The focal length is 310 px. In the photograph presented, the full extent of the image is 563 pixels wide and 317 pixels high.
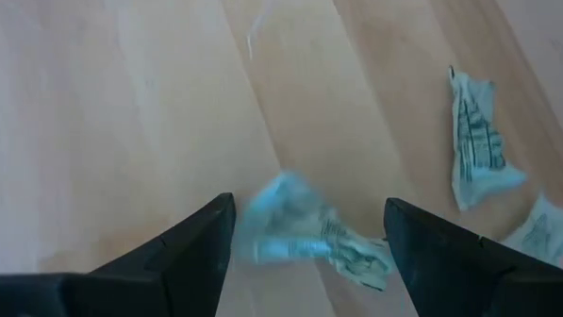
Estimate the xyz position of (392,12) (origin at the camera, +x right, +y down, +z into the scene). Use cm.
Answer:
(4.5, -6.0, 12.4)

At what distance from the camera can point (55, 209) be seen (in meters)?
0.096

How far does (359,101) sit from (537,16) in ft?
0.312

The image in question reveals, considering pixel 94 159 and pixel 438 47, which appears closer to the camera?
pixel 94 159

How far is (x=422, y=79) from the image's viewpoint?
12.1 centimetres

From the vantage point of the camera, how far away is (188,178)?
0.103m

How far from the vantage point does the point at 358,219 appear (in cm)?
10.9

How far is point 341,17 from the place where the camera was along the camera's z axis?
0.120 meters

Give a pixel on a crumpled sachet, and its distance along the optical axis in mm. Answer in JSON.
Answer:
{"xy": [308, 239], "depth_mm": 101}

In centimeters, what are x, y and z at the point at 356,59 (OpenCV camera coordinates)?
(2.9, -3.8, 11.8)

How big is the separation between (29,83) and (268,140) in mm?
81

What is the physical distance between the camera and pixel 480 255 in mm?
65

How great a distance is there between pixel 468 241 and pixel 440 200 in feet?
0.149

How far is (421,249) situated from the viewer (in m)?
0.083

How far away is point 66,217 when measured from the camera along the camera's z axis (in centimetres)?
9.6

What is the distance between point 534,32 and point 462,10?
1.37 inches
